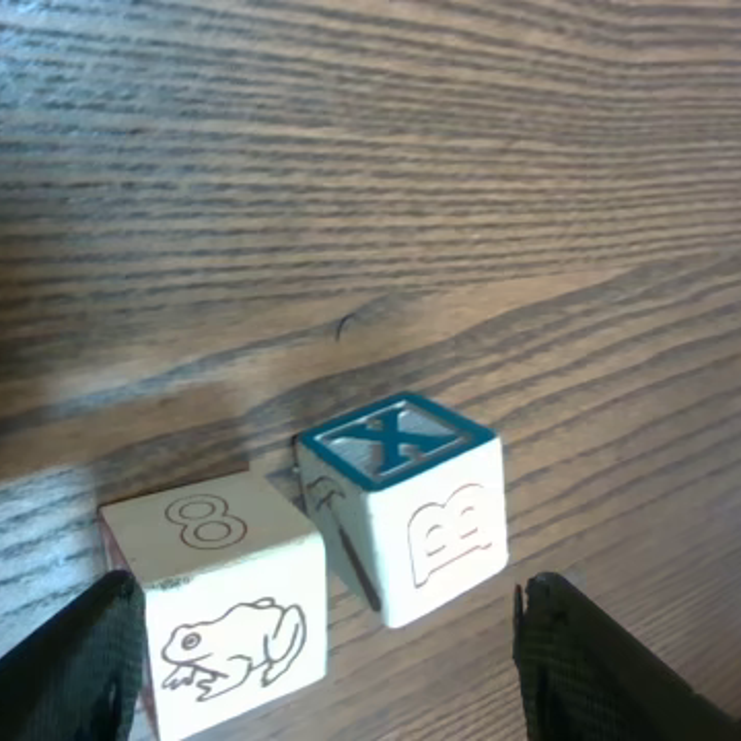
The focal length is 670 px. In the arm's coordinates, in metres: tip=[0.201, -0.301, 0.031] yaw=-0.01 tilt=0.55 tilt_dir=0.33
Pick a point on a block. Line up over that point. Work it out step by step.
Block: at (402, 482)
Going straight down, the gripper lands at: (280, 567)
Offset right in the image ≈ 0.024 m
Offset up in the image ≈ 0.009 m
Image right, in the arm's axes = (cos(yaw), sin(yaw)) = (cos(-0.01), sin(-0.01)) = (1.000, -0.010)
Image up, in the arm's axes = (-sin(yaw), cos(yaw)) = (0.010, 1.000)
Move = offset right * image right + offset up * image up = 0.024 * (1.000, -0.010) + 0.009 * (0.010, 1.000) = (0.024, 0.009) m
Goal = tip + move = (0.201, -0.301) + (0.024, 0.009) = (0.225, -0.292) m
Distance to move = sqrt(0.024^2 + 0.009^2) = 0.026 m
Lined up before the move (within 0.02 m)? 0.026 >= 0.02, so no
